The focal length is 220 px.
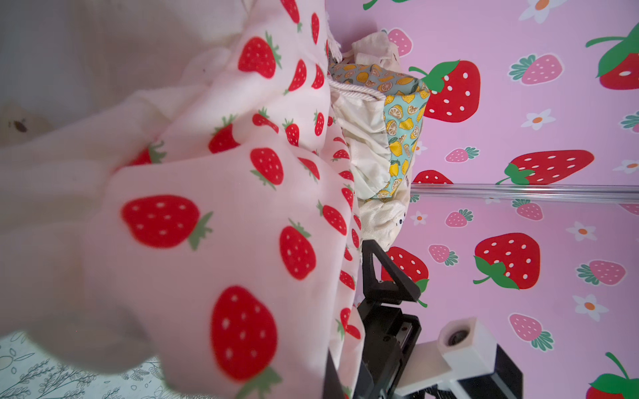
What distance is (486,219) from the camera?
773 millimetres

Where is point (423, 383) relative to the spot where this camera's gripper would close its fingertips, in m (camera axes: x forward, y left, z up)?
(0.070, -0.082, -0.073)

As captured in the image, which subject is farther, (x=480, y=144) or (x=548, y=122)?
(x=480, y=144)

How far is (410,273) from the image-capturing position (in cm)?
79.7

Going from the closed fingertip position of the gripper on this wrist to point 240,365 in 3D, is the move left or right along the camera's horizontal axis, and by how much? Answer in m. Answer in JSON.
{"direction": "left", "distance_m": 0.018}

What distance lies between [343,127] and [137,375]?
0.344 meters

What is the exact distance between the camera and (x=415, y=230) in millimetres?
858

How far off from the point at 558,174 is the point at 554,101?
26.9cm

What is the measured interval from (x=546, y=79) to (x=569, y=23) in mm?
105

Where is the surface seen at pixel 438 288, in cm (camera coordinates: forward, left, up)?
(74.2, -42.1, -25.8)

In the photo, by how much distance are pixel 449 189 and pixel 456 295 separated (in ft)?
1.190

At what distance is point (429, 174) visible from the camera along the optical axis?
852 millimetres

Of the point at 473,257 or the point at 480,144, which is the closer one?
the point at 480,144

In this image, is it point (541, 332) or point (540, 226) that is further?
point (540, 226)

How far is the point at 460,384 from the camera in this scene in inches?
5.83

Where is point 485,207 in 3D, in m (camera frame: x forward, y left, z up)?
(0.790, -0.616, -0.007)

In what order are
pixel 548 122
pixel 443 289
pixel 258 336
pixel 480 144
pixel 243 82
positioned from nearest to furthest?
pixel 258 336, pixel 243 82, pixel 548 122, pixel 480 144, pixel 443 289

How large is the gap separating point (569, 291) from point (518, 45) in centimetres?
61.9

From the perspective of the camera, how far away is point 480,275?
709mm

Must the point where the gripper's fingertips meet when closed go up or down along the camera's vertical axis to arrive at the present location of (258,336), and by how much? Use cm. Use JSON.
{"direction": "up", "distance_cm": 1.8}

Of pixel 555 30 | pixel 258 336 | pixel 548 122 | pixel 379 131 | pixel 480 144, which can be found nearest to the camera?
pixel 258 336

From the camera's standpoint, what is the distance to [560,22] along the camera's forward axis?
42.5 cm

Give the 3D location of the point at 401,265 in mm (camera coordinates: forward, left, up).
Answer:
(821, -327, -208)

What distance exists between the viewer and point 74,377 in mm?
185

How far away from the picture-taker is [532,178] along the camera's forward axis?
717 millimetres

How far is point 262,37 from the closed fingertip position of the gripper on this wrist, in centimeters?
12.2

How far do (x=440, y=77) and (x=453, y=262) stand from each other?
0.546 meters
